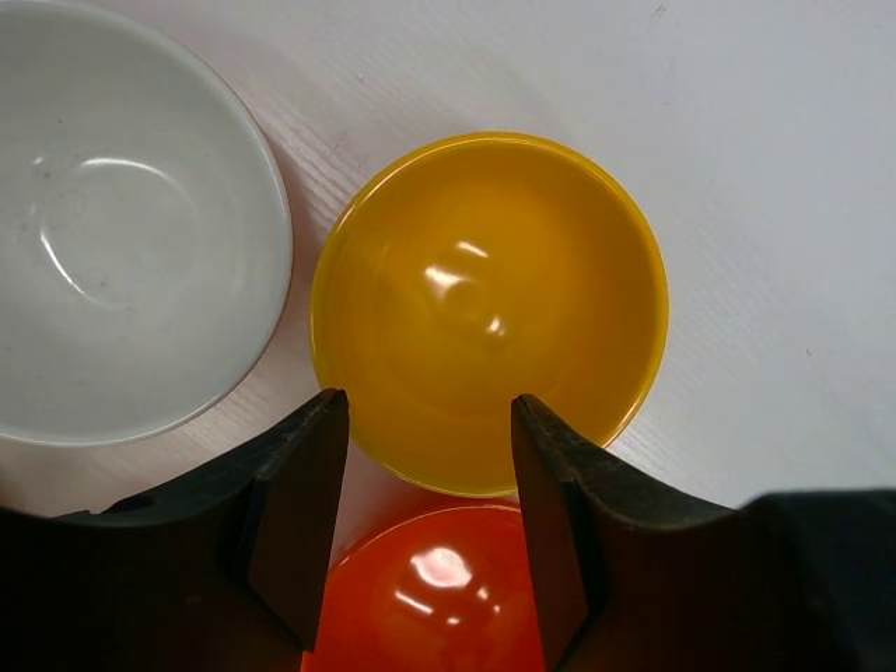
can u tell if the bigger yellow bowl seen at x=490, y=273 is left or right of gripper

right

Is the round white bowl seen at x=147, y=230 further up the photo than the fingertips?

yes

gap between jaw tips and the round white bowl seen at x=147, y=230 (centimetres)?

11.7 centimeters

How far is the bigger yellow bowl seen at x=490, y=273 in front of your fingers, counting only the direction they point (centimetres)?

5.9 centimeters

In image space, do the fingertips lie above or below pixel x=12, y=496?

above

